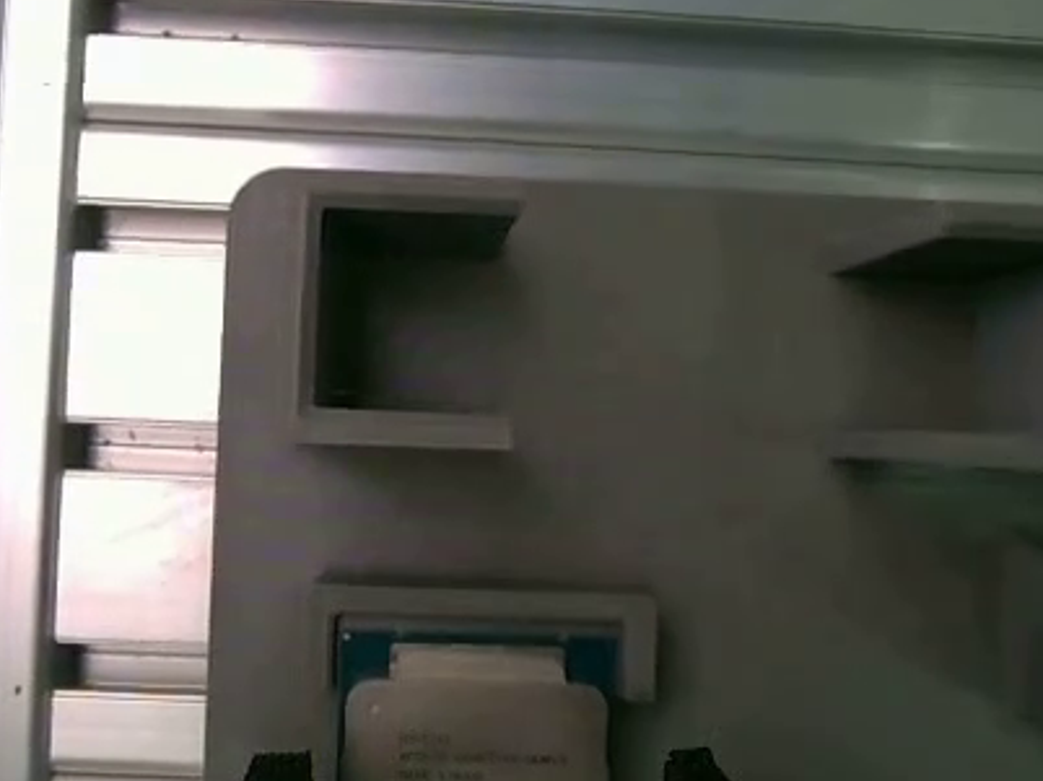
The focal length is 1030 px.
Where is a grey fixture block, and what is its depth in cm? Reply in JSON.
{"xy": [1010, 328], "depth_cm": 17.3}
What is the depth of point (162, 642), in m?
0.187
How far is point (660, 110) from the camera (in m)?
0.192
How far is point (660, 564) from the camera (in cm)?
18.2
